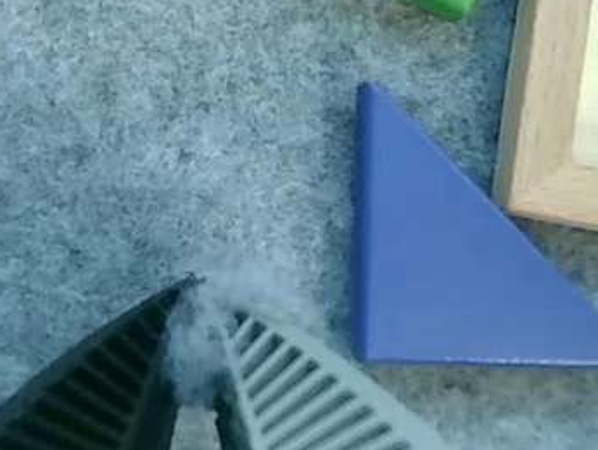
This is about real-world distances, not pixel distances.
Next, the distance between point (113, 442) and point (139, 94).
Approx. 6cm.

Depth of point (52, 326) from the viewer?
Approx. 13cm.

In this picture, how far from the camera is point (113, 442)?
Approx. 10cm.

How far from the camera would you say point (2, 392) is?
Approx. 13cm.

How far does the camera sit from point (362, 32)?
Approx. 14cm.

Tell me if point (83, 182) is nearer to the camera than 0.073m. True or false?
False.

